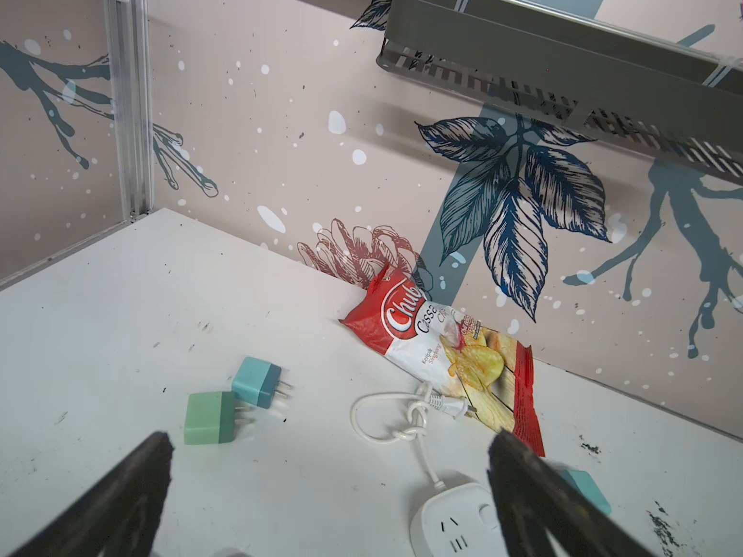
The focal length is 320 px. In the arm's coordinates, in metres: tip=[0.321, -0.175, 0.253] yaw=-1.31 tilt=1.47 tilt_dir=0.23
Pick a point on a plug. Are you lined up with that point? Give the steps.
Plug: pixel (257, 381)
Where the gripper would land if it went straight down: below the picture
Gap right in the picture ≈ -0.015 m
Gap up in the picture ≈ 0.184 m
Picture right, in the arm's axes = (cos(yaw), sin(yaw)) = (cos(-1.31), sin(-1.31)) = (0.258, -0.966)
Picture up, in the arm's axes = (-sin(yaw), cos(yaw)) = (0.966, 0.258)
Move = gap right × picture right + gap up × picture up = -0.015 × (0.258, -0.966) + 0.184 × (0.966, 0.258) = (0.174, 0.062) m
Goal = tip + move = (0.321, -0.175) + (0.174, 0.062) = (0.495, -0.113) m
Distance to move = √(0.174² + 0.062²) = 0.185 m
Lined up (within 0.02 m)? 0.185 ≥ 0.02, so no
